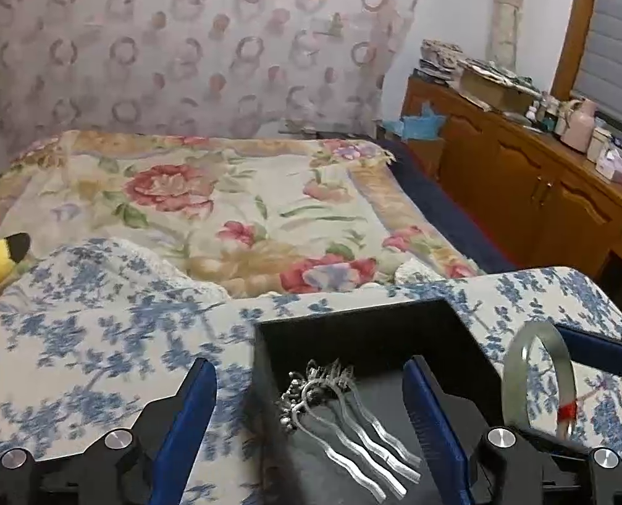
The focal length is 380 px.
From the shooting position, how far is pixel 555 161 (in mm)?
1242

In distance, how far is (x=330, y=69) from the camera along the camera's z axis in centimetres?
190.9

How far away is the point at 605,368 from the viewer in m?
0.142

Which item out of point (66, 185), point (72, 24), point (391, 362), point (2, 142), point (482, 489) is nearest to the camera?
point (482, 489)

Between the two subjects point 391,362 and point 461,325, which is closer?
point 461,325

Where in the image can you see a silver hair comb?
(354,422)

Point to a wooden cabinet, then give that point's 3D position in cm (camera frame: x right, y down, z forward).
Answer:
(546,193), at (93.6, -24.3, 129.1)

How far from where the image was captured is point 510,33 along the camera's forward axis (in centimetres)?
163.5

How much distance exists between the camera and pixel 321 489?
178 millimetres

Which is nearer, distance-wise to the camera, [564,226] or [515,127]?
[564,226]

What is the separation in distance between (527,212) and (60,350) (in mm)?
1609

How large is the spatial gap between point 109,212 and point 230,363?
76.5cm

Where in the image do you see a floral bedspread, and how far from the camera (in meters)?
(212,206), 0.937 meters

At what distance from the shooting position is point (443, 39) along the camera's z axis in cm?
197.7

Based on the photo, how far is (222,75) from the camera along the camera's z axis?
69.90 inches

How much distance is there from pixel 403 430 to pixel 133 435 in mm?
185

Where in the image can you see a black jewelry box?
(459, 342)

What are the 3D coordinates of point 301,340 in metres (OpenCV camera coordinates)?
(-0.005, 0.050, 0.213)

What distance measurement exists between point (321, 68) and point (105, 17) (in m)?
1.174

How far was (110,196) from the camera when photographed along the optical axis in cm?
90.4

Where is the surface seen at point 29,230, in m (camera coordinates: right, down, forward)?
(-0.627, -0.056, 0.680)
